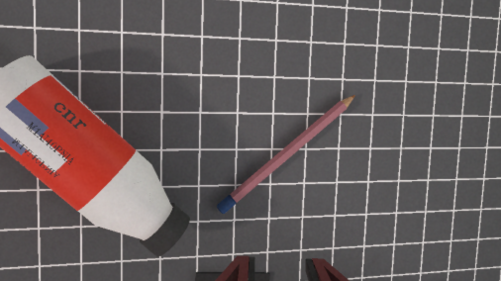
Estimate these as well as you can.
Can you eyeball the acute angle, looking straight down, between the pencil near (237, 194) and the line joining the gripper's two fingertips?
40 degrees

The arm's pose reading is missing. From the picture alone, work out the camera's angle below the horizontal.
75 degrees

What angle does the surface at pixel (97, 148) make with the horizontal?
38 degrees

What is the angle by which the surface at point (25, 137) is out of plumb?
80 degrees

